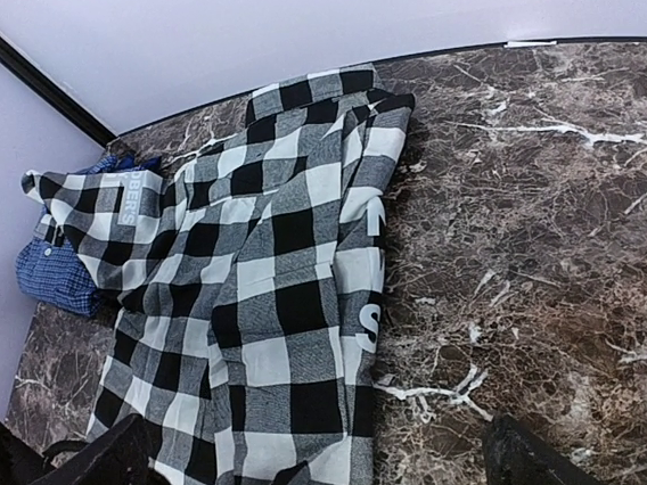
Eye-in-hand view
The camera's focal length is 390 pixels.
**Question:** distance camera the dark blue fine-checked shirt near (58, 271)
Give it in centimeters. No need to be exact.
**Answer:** Roughly 46 centimeters.

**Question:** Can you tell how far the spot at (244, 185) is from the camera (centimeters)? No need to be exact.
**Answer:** 43 centimeters, roughly.

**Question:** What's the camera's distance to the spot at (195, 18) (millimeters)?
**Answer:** The depth is 464 millimeters.

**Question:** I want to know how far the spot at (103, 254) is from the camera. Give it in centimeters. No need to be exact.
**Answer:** Estimated at 44 centimeters.

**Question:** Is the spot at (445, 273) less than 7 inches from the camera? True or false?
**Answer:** false

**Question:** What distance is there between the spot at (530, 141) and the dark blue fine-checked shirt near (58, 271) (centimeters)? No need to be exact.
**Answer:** It comes to 59 centimeters.

